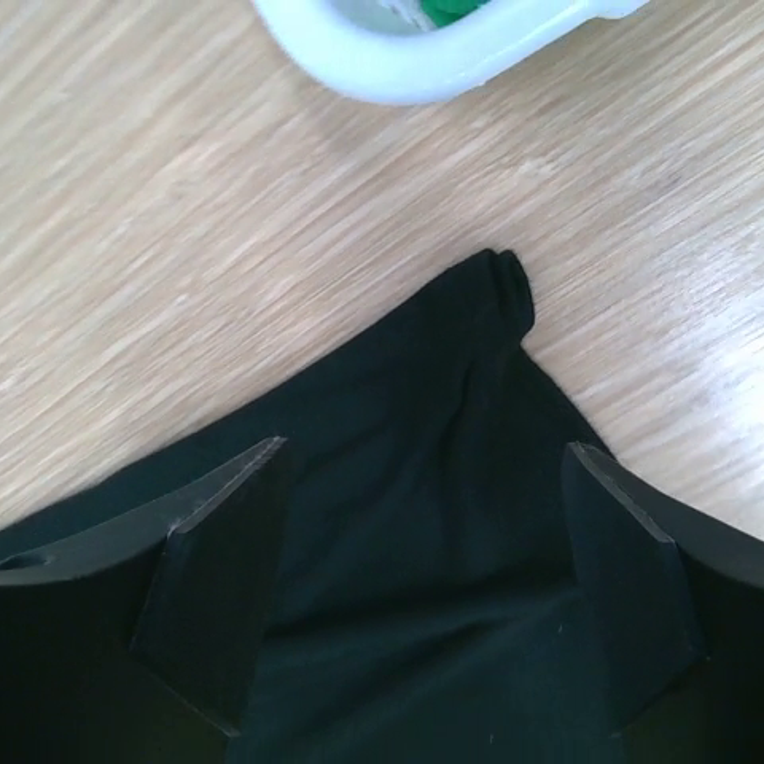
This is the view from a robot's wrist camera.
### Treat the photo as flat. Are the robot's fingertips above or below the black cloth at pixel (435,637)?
above

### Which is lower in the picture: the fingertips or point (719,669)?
point (719,669)

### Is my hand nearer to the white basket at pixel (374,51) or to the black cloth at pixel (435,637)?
the white basket

